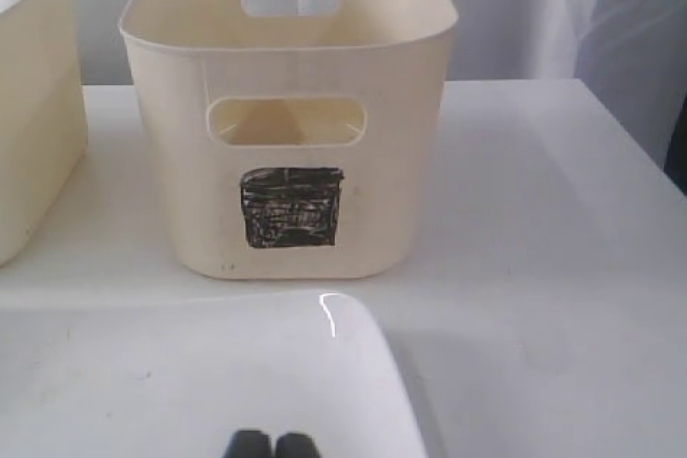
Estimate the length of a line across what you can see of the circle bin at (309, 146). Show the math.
True size ≈ 15.2 cm
Opposite edges: (146, 125), (435, 125)
Size in the image = 435 - 146 = 289 px
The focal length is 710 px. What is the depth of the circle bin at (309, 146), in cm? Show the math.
Distance from the camera = focal length × true size / size in the image = 710 × 15.2 / 289 = 37.3 cm
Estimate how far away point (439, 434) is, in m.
0.342
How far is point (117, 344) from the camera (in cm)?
39.8
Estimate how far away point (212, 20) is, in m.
0.538
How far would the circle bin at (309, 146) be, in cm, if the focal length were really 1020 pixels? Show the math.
Distance from the camera = focal length × true size / size in the image = 1020 × 15.2 / 289 = 53.6 cm
